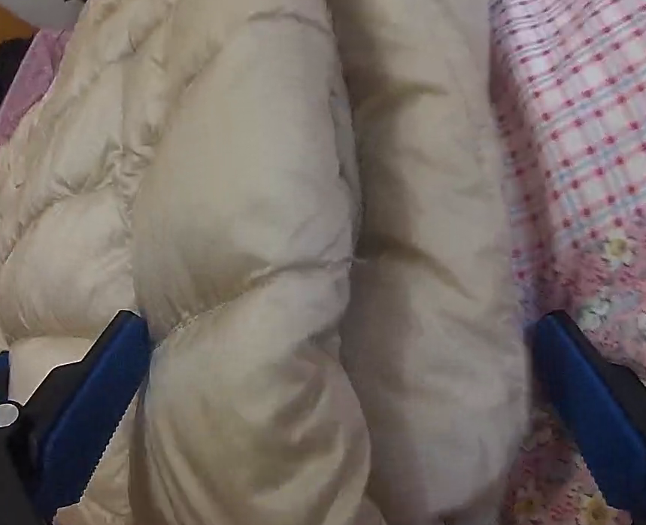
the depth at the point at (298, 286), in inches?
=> Roughly 3.1 inches.
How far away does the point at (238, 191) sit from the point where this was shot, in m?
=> Somewhere near 0.081 metres.
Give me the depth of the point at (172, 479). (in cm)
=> Close to 8.9 centimetres.
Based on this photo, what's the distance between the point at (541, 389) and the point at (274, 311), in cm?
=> Roughly 6.9 centimetres in a straight line.
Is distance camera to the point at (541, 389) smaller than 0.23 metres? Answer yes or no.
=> yes
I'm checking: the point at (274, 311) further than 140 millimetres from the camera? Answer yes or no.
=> no
